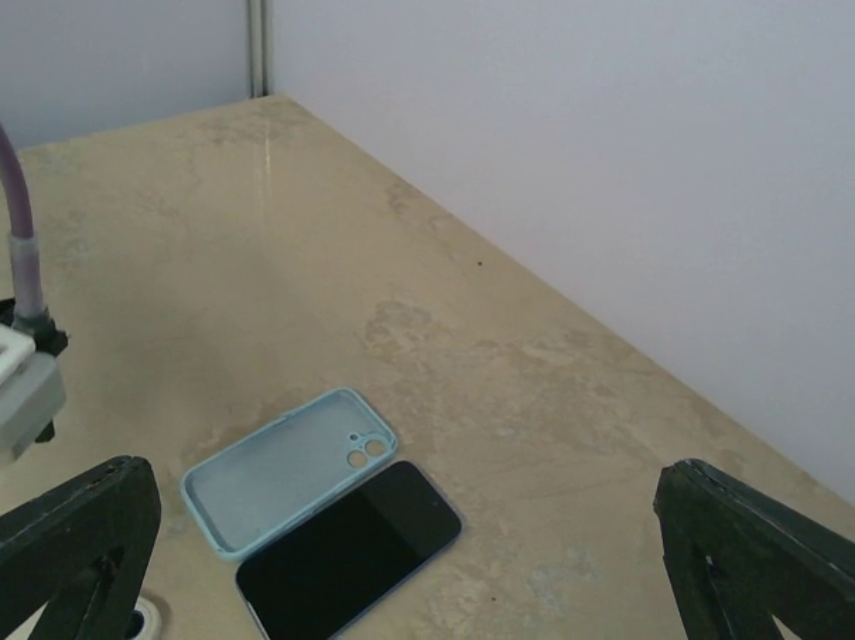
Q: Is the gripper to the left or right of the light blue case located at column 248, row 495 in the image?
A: right
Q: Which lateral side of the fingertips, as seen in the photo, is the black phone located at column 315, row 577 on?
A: left
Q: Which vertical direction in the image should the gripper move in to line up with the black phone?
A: down
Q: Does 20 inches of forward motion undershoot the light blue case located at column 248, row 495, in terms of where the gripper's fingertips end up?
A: nope
